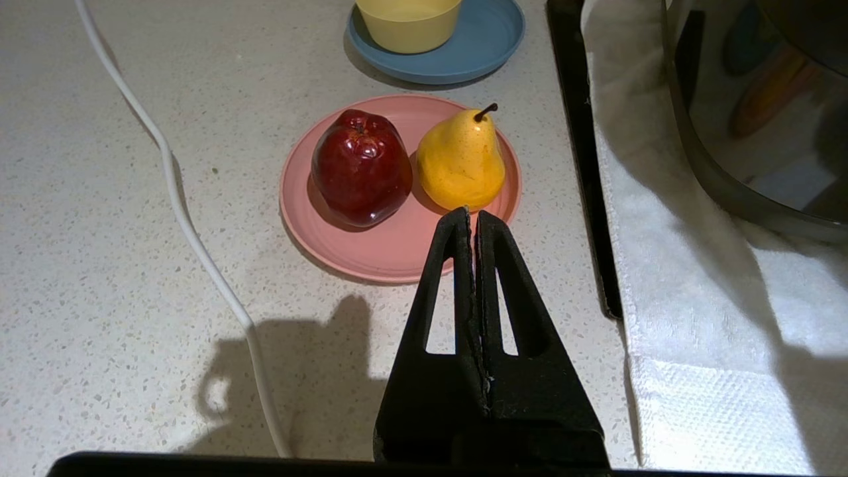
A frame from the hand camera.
Given a maximum jaw aperture of 39 mm, is the dark red apple narrow enough to be grasped between the jaws?
no

right or left: where does the dark red apple have to go to get to the white cloth seen at (734, 295)?
right

From the pink plate seen at (378, 254), which vertical direction in the image leads to the yellow bowl seen at (411, 25)? Say up or down.
up

Compared to the white cloth seen at (734, 295), does the pink plate seen at (378, 254) lie to the left or the right in this wrist-camera image?
left

Toward the dark red apple: does the yellow bowl seen at (411, 25) go closer to the camera or farther from the camera?
closer

Looking at this image, is the white cloth seen at (734, 295) placed to the right or the left of the yellow bowl seen at (411, 25)?
right

Which direction on screen, down or up, brings the pink plate seen at (378, 254) to the dark red apple?
up

